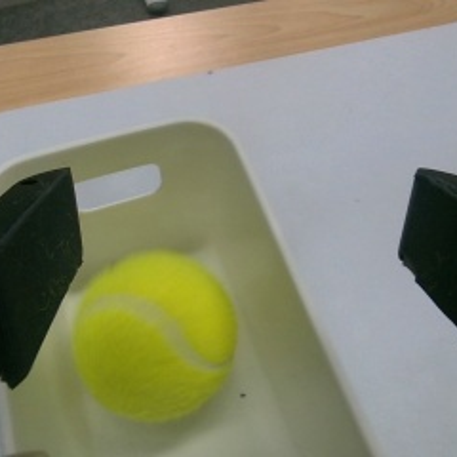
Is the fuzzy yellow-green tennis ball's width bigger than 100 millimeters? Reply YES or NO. NO
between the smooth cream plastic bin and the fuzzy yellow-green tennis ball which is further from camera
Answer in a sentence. Of the smooth cream plastic bin and the fuzzy yellow-green tennis ball, the one farther from the camera is the smooth cream plastic bin.
